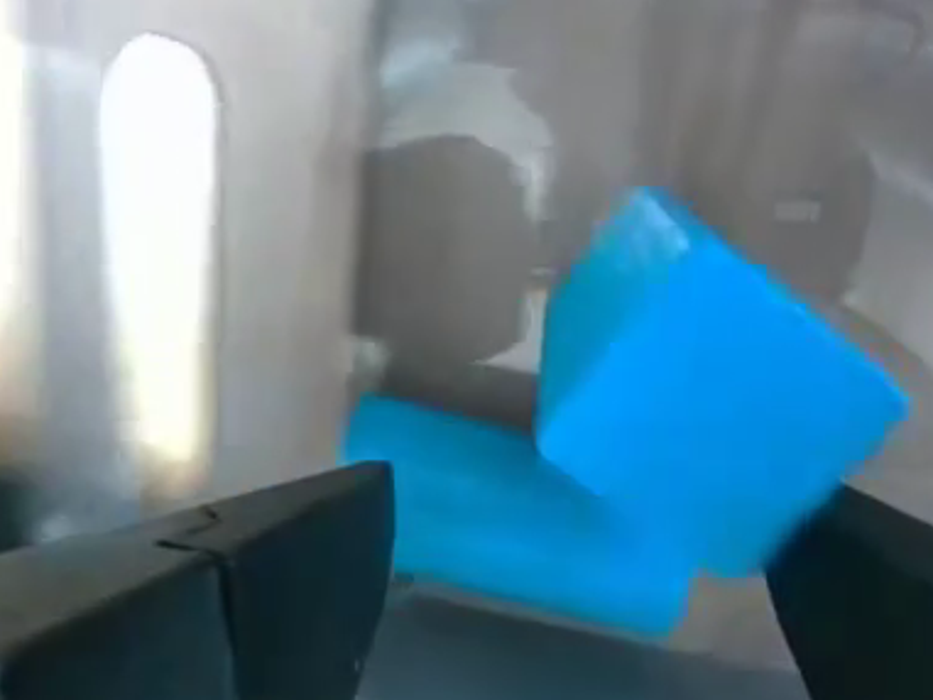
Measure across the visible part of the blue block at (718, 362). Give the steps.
Actual size: about 2.8 cm
Opposite edges: (610, 500), (779, 287)
Apparent size = sqrt((779 - 610)^2 + (500 - 287)^2) = 272 px
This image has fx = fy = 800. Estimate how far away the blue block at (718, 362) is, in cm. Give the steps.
Depth = focal length * actual size / apparent size = 800 * 2.8 / 272 = 8.2 cm
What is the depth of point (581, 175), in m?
0.141
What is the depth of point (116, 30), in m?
0.135
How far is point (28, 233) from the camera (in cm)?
14.7
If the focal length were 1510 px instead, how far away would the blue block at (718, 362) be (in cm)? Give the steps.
Depth = focal length * actual size / apparent size = 1510 * 2.8 / 272 = 15.5 cm
